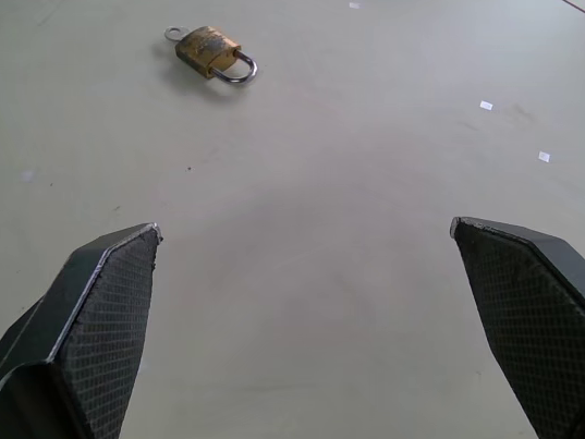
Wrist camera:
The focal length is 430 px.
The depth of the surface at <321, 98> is 20.6 centimeters.
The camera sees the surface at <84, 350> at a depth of 6.1 centimeters.
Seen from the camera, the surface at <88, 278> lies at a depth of 6.7 centimeters.
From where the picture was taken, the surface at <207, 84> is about 20.1 centimeters away.
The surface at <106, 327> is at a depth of 6.9 centimeters.
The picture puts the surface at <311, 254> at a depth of 15.8 centimeters.
